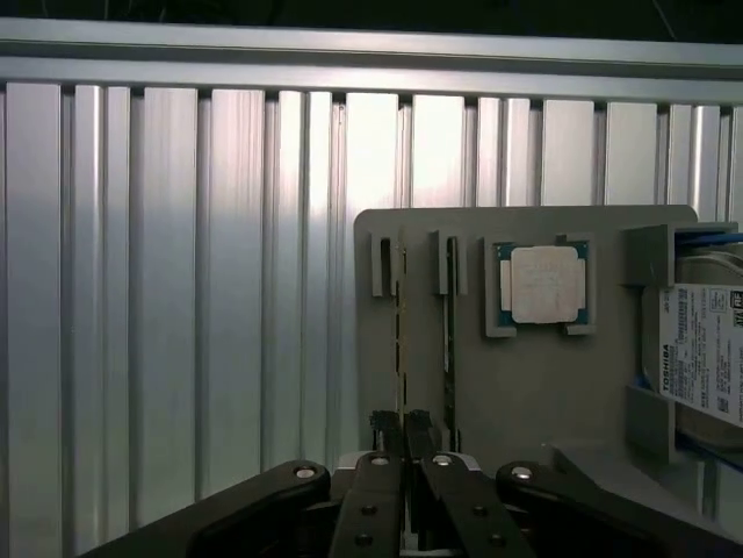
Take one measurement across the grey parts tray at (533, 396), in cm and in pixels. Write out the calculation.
True size ≈ 16.7 cm
Edges: (358, 342), (639, 337)
Size in the image = √((639 − 358)² + (342 − 337)²) = 281 px
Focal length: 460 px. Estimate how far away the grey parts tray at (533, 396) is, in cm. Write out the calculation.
Depth = focal length × true size ÷ size in the image = 460 × 16.7 ÷ 281 = 27.3 cm
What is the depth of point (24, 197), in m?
0.265
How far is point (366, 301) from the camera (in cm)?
26.5
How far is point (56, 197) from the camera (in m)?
0.266
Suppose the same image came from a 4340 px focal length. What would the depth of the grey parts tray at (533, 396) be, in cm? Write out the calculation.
Depth = focal length × true size ÷ size in the image = 4340 × 16.7 ÷ 281 = 257.9 cm
